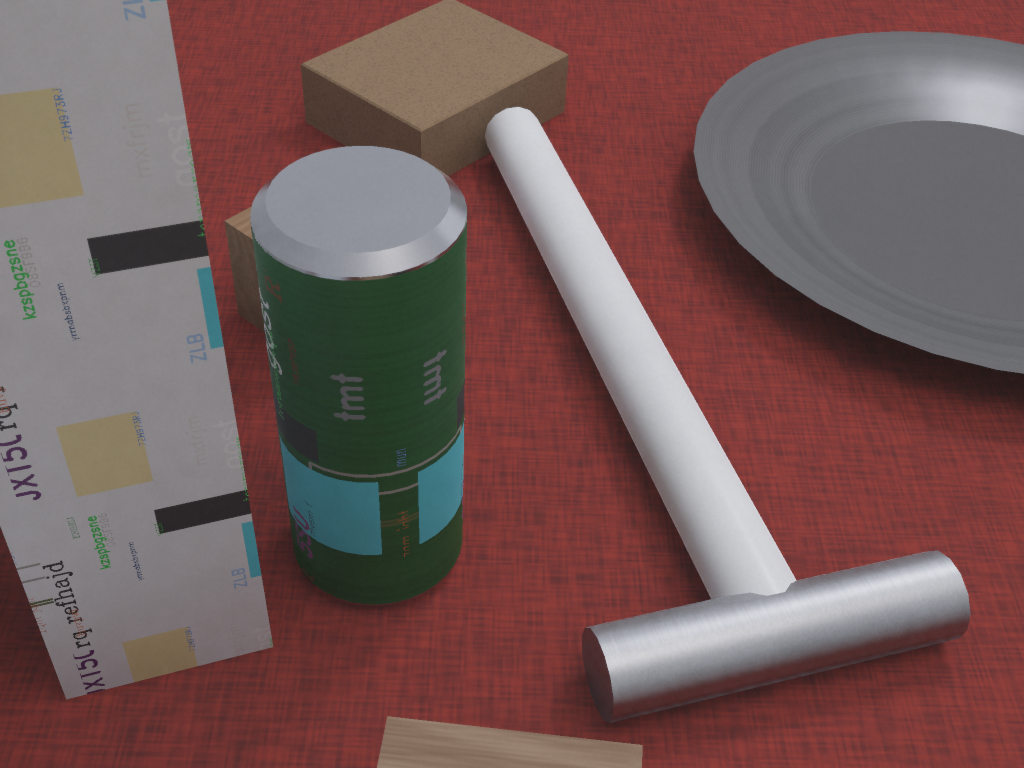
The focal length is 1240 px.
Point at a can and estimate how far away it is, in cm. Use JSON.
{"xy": [367, 365], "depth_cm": 30.5}
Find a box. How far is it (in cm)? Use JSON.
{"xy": [432, 84], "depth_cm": 54.2}
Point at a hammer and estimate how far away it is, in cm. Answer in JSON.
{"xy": [704, 499], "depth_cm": 38.2}
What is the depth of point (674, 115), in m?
0.590
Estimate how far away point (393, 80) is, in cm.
54.4
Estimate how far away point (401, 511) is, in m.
0.346
